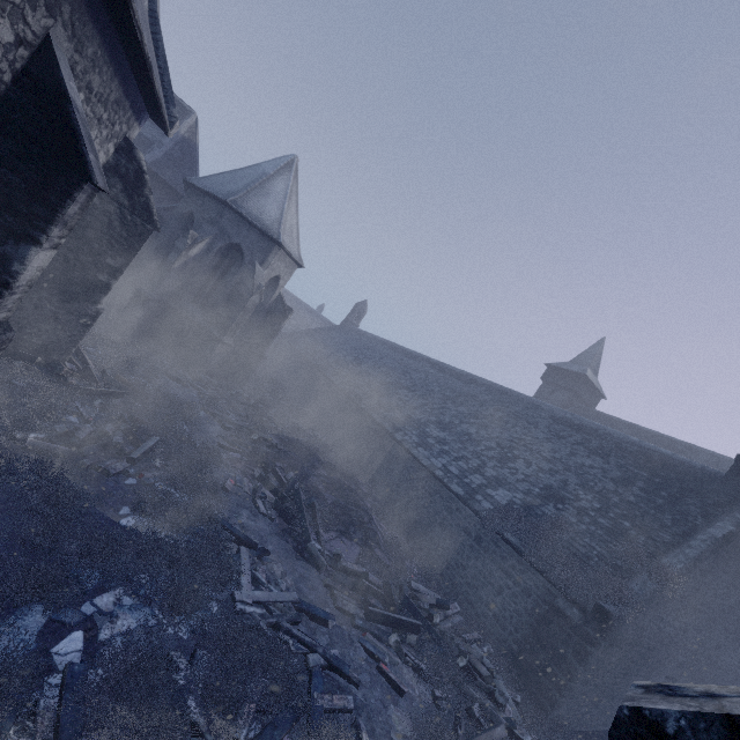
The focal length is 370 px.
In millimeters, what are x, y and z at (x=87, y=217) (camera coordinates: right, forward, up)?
(-6501, 8508, 3496)

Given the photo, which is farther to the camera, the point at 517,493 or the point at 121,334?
the point at 121,334

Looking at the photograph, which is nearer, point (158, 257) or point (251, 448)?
point (251, 448)

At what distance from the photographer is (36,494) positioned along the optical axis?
18.6 feet

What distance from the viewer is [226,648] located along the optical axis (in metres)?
5.33

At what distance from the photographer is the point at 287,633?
645 cm

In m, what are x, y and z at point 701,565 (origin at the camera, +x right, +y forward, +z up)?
(9.37, 10.47, -5.55)

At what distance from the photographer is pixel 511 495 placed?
1386cm

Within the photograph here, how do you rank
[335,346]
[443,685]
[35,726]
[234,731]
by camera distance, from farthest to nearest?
[335,346] → [443,685] → [234,731] → [35,726]

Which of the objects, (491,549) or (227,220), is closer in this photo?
(491,549)

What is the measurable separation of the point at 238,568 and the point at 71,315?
24.6 feet

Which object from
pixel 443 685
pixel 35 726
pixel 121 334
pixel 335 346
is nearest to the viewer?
pixel 35 726

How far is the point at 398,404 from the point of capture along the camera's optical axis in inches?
906

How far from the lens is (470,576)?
40.5 feet

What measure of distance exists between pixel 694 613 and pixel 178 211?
24729 mm

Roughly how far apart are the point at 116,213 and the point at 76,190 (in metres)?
4.73

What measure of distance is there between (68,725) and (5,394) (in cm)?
700

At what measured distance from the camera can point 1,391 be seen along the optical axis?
7.43 metres

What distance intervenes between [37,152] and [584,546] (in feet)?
49.3

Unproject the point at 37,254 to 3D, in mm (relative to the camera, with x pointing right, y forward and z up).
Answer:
(-4418, 4918, 1529)

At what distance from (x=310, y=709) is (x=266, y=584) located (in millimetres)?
2275

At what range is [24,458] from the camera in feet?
20.5

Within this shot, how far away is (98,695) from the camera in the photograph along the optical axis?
12.6ft
